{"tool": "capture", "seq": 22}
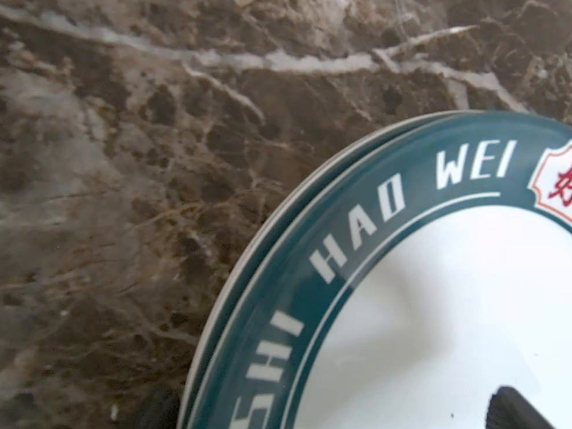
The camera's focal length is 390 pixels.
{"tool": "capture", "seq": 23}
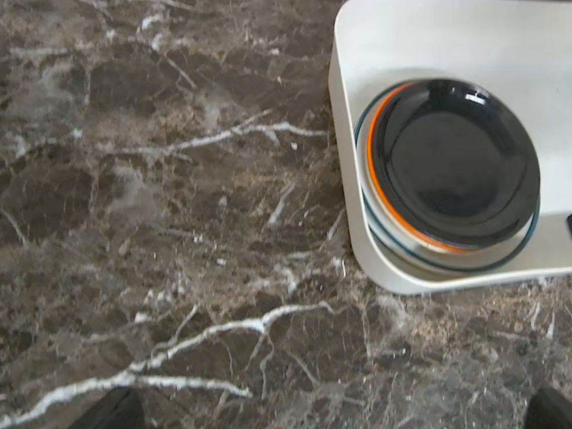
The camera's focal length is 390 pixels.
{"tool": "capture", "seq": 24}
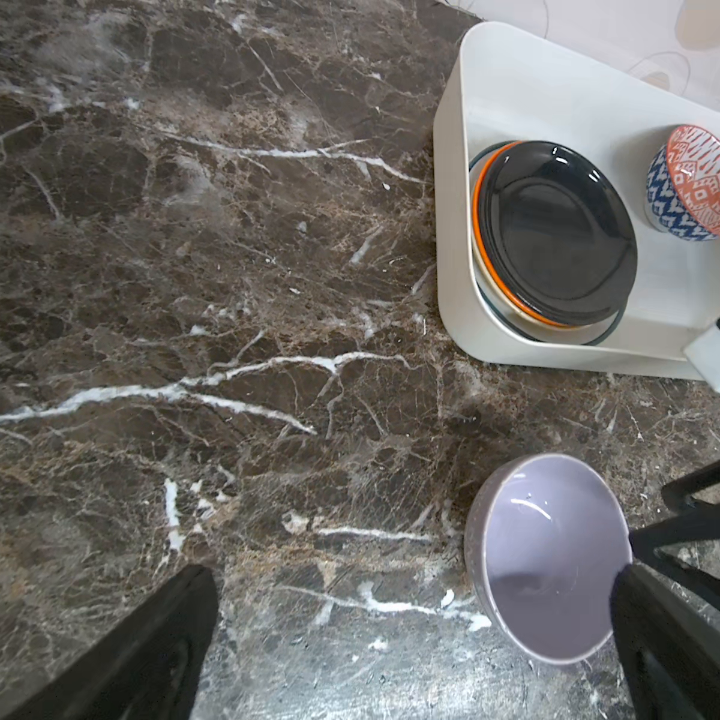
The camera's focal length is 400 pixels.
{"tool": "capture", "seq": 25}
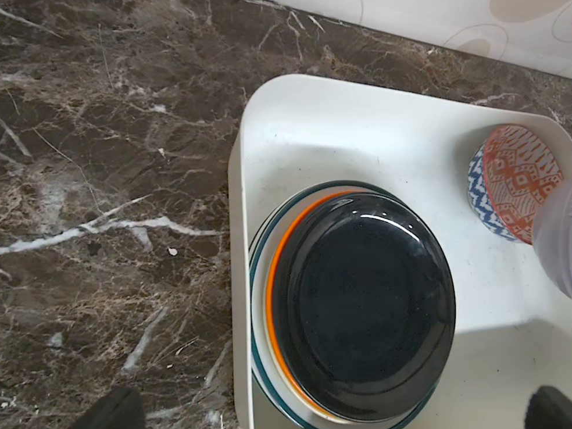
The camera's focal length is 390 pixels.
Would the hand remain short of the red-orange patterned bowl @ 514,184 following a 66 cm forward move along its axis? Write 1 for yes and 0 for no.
0

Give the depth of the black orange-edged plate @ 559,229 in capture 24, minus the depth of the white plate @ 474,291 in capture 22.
22.1 cm

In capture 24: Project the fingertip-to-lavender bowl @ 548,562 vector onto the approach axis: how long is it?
14.4 cm

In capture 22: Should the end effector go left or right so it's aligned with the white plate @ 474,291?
right

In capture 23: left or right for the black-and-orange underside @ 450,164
right

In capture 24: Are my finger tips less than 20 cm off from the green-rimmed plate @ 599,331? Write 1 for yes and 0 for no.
0

